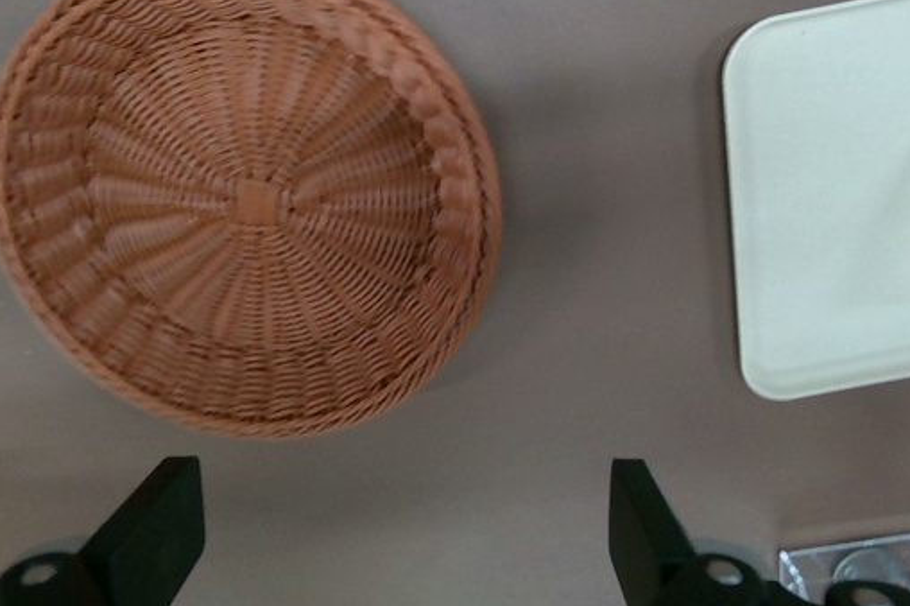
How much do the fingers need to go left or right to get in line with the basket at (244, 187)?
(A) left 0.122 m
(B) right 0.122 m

A

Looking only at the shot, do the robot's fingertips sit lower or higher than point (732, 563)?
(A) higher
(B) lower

A

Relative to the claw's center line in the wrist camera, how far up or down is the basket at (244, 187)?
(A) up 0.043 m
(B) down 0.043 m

A

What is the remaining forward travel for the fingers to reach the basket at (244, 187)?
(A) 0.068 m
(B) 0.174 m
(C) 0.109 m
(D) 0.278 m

D

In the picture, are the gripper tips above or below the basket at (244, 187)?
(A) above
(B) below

B

